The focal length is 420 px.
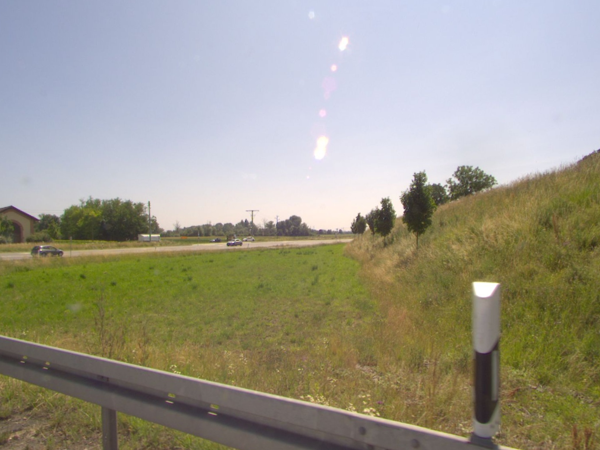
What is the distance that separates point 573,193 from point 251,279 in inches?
875

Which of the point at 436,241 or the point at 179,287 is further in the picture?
the point at 179,287

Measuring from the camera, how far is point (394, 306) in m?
18.5

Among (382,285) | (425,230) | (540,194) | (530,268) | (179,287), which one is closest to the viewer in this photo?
(530,268)

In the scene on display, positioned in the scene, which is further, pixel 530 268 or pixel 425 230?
pixel 425 230

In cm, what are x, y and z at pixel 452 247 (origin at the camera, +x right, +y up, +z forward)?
(766, -110, 2148)

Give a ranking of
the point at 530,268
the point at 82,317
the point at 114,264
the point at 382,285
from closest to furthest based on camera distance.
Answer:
1. the point at 530,268
2. the point at 82,317
3. the point at 382,285
4. the point at 114,264

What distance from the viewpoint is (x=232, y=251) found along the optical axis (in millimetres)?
76103

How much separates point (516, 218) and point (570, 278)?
788 centimetres

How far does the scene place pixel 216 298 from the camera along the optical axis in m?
23.4

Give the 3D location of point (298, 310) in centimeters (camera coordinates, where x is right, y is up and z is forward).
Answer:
(-6, -398, 2045)

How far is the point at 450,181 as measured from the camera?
71.0 metres

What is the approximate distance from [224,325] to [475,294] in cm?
955

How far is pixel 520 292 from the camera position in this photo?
41.7 ft

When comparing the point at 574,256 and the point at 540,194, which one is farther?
the point at 540,194

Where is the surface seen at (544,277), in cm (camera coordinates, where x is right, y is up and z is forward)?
(712, -149, 1251)

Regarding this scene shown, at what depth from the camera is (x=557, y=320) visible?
10866 mm

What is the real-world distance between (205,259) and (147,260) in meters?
7.51

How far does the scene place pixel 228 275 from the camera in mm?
35194

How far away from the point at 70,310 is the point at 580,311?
2031 centimetres

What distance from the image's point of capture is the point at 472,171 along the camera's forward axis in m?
68.6

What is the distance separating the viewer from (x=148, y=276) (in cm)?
3373

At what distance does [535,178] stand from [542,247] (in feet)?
41.5
